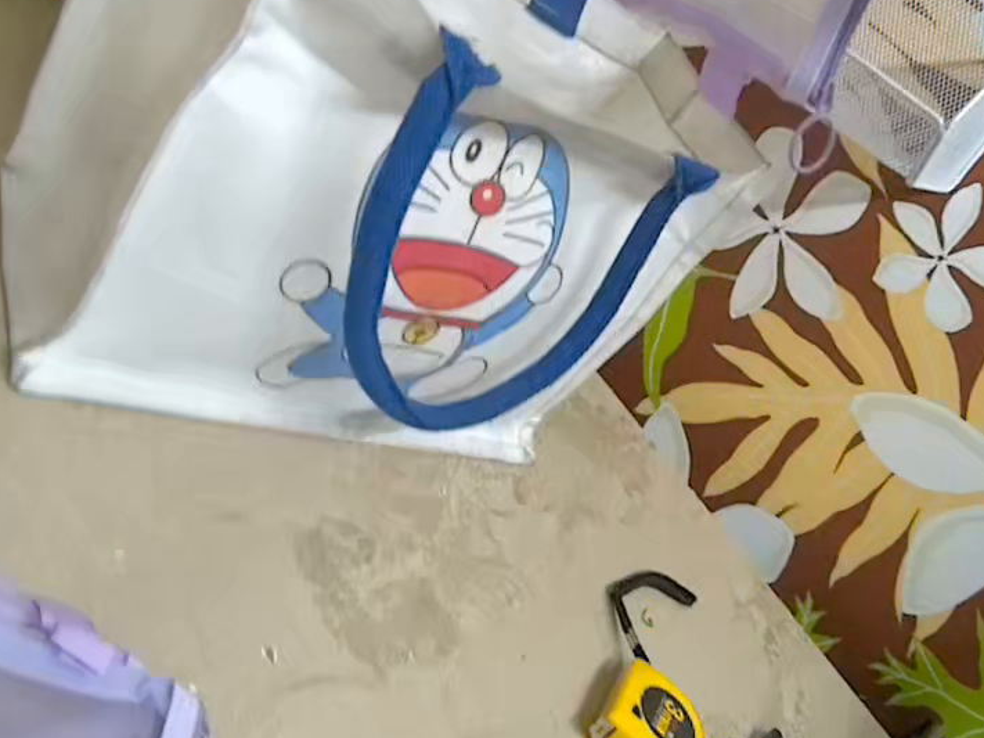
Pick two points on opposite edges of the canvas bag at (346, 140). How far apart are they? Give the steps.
Real size ≈ 32.7 cm
Edges: (55, 27), (686, 273)
Size in pixels = √((686 − 55)² + (273 − 27)²) = 677 px
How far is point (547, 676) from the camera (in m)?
0.478
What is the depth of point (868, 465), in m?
0.738
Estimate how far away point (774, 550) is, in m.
0.783
